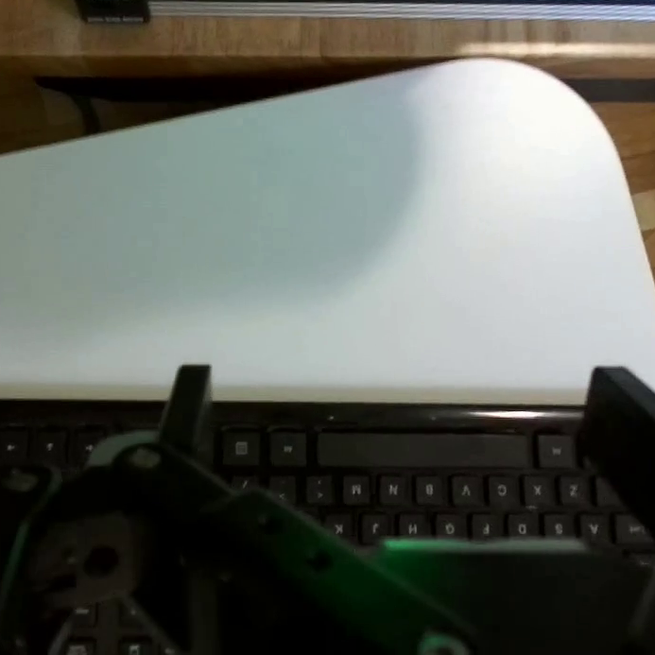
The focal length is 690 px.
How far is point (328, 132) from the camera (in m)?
0.39
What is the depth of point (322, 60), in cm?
39.6
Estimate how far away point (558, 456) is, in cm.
36.2
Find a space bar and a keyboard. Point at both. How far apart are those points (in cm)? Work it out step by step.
Space bar: at (411, 450), depth ≈ 35.8 cm
Keyboard: at (453, 472), depth ≈ 36.0 cm
Gap in the image plane ≈ 2.5 cm
Depth gap = 36.0 − 35.8 = 0.2 cm
Straight-line distance = √(gap in the image plane² + depth gap²) = √(2.5² + 0.2²) = 2.5 cm
